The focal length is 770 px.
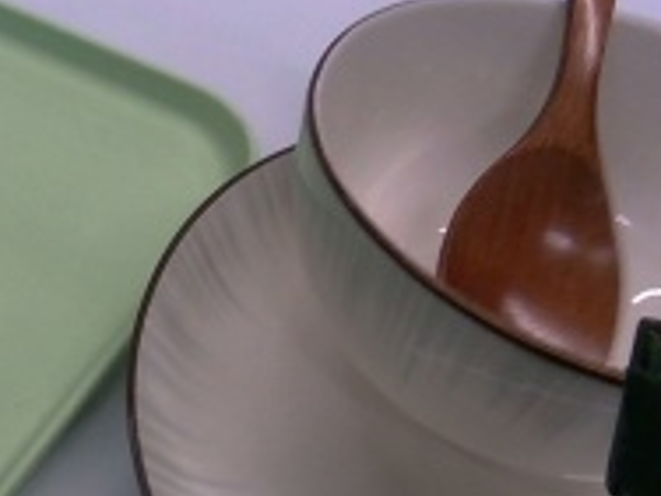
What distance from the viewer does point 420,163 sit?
0.688 ft

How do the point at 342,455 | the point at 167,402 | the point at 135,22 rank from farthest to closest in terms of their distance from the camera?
the point at 135,22, the point at 342,455, the point at 167,402

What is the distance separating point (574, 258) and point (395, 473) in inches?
2.45

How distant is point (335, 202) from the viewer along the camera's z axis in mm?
137

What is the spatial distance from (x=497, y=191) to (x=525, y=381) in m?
0.071

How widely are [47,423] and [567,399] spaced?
11.0 centimetres

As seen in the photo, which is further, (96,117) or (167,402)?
(96,117)

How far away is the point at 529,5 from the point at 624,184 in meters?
0.050

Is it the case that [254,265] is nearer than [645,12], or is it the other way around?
[254,265]

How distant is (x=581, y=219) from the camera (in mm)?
187

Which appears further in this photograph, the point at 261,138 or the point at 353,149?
the point at 261,138

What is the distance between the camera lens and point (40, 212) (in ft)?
0.686

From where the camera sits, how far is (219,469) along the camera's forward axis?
0.160 m

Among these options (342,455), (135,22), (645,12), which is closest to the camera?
(342,455)

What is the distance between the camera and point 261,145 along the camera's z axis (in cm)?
25.6

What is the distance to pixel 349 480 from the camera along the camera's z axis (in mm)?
173

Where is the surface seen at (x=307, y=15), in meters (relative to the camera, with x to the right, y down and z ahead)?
(-0.010, -0.092, 0.316)

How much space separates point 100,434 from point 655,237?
143 millimetres

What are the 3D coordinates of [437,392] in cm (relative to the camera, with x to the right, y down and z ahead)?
(1.8, 2.5, 13.9)

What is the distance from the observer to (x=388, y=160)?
20.4 centimetres

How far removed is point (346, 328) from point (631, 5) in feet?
0.928

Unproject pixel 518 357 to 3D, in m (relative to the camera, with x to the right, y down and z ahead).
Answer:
(0.027, 0.017, 0.122)

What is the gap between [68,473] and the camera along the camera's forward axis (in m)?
0.164
